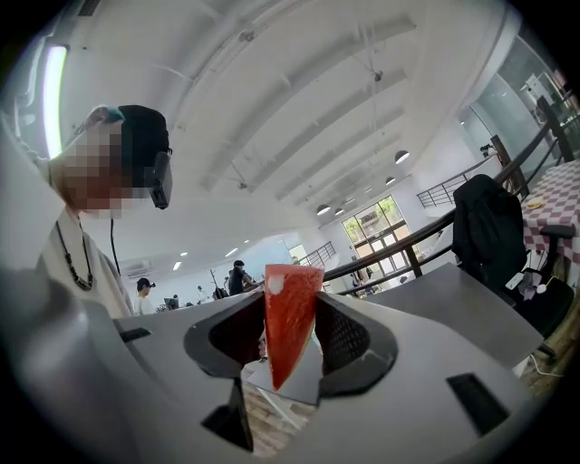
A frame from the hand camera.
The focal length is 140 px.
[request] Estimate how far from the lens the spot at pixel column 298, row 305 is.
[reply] Roughly 0.082 m
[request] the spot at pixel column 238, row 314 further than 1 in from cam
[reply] Yep
